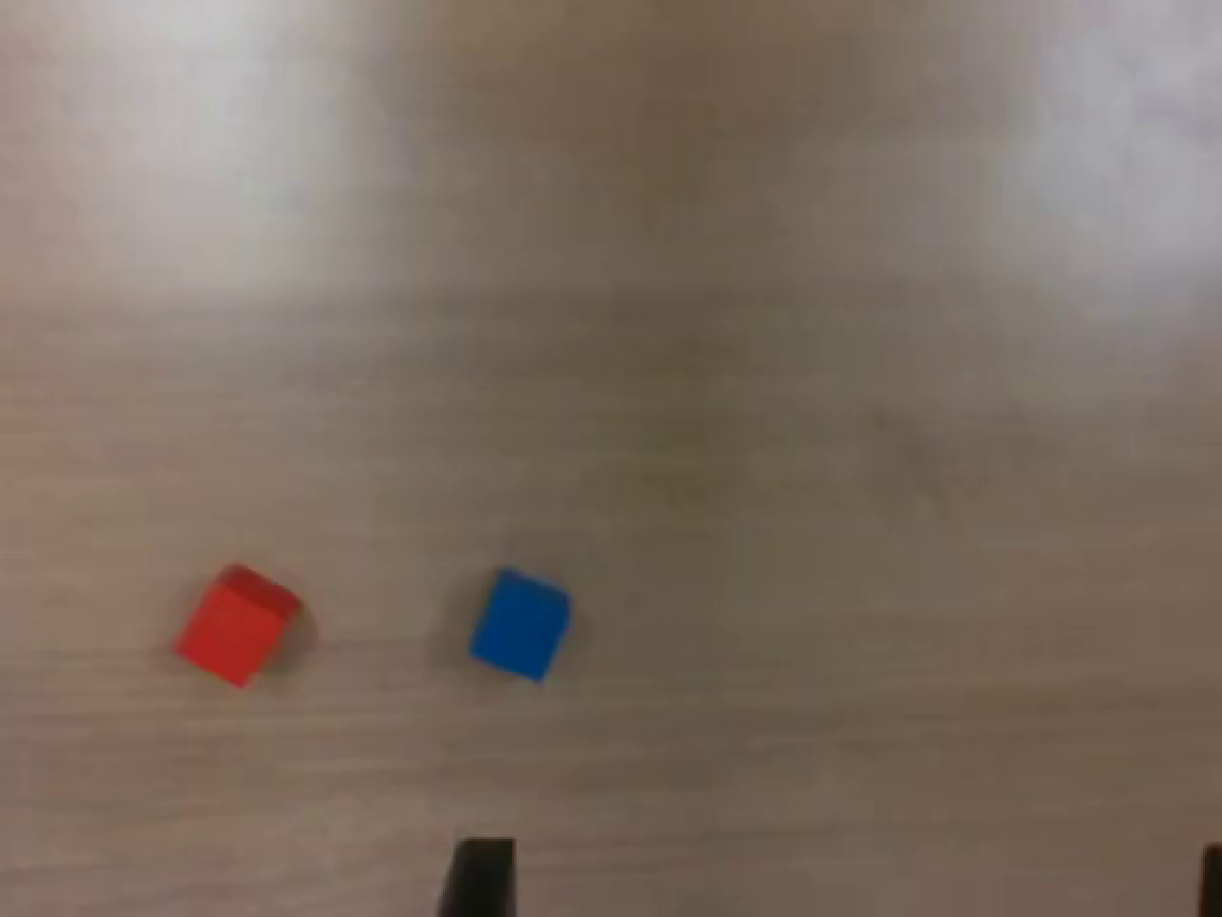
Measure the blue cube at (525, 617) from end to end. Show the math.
Real size ≈ 3.0 cm
Opposite edges: (504, 670), (540, 583)
Apparent size = √((540 − 504)² + (670 − 583)²) = 94 px
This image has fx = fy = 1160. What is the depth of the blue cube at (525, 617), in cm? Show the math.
Depth = focal length × real size ÷ apparent size = 1160 × 3.0 ÷ 94 = 37.0 cm
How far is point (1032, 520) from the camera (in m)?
0.399
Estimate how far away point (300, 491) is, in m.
0.381
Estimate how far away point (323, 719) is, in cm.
38.9
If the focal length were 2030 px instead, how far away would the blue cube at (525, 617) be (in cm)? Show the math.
Depth = focal length × real size ÷ apparent size = 2030 × 3.0 ÷ 94 = 64.8 cm
